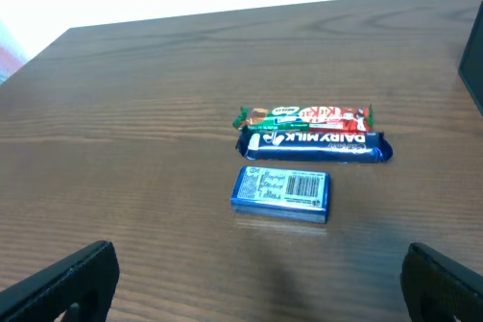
Operator: Measuring the KitKat bar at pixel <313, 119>'s sideways offset from the gripper along the camera's right-to-left axis, is it positive or negative?
Robot: negative
Operator: Which of the barcode packet at pixel <277, 192> or the KitKat bar has the larger y coordinate if y increases upward in the image?
Robot: the KitKat bar
Operator: If someone said the camera shows the KitKat bar on the gripper's left, would you agree or disagree?
Robot: disagree
